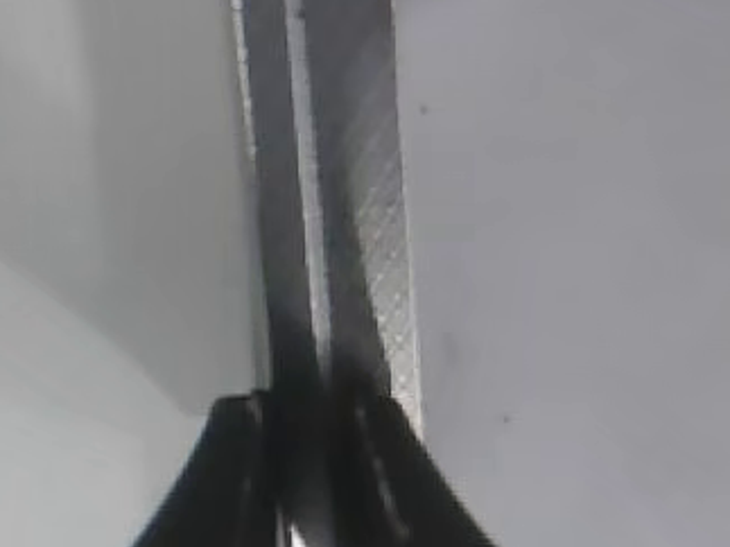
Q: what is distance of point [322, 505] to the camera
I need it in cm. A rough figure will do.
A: About 13 centimeters
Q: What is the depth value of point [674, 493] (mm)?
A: About 141 millimeters
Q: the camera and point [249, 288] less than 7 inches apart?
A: Yep
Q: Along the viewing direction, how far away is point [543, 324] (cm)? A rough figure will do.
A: About 13 centimeters
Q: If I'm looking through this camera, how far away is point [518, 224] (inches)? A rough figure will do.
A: About 5 inches
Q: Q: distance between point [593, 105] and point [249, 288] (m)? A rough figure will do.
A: About 0.04 meters
